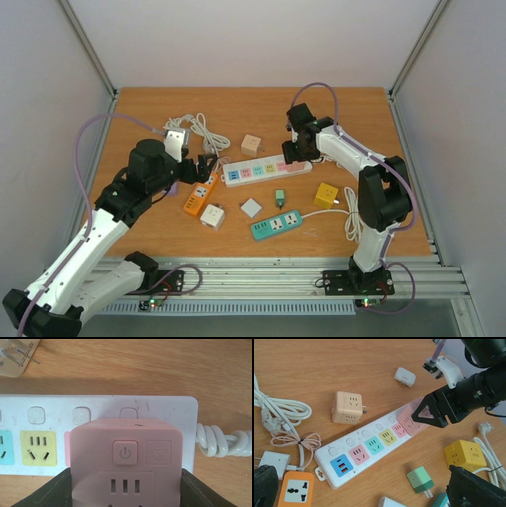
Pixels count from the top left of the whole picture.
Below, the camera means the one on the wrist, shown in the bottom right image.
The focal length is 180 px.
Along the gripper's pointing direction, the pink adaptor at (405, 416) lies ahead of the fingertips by 0.297 metres.
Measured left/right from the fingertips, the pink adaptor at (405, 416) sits 0.098 metres to the right.
